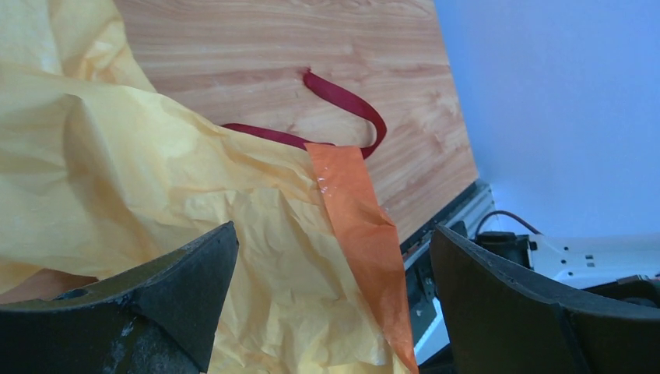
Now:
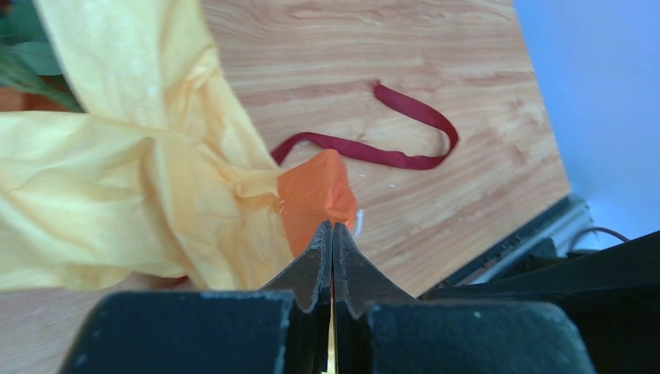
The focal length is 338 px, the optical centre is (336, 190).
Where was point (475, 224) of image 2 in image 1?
[400, 212]
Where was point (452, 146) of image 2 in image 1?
[380, 137]
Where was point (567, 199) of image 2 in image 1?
[475, 184]
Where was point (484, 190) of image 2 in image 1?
[408, 179]
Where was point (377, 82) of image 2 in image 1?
[307, 70]
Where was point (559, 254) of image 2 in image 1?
[468, 235]
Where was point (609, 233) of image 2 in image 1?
[508, 215]
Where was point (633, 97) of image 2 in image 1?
[528, 95]
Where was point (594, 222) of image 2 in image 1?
[494, 204]
